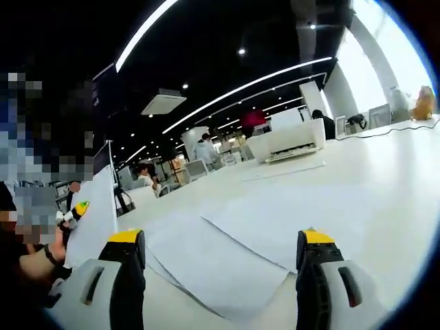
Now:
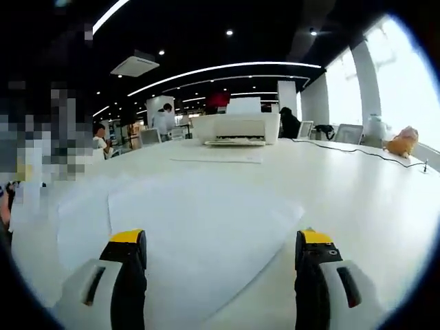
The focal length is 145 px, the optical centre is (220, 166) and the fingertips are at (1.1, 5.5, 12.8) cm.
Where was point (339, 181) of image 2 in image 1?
[386, 165]
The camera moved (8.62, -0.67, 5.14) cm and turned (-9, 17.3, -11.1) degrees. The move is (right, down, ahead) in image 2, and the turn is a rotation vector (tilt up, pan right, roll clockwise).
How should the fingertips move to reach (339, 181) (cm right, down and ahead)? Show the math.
In image 1: (386, 165)
Lens distortion: too large to triangulate
Estimated depth ≈ 21.8 cm
Right of the camera ≈ 24.1 cm
Down from the camera ≈ 2.9 cm
From the fingertips = (right, down, depth) - fingertips = (24.1, 2.9, 21.8) - (1.1, 5.5, 12.8) = (23.0, -2.6, 9.0) cm
Between the fingers? no
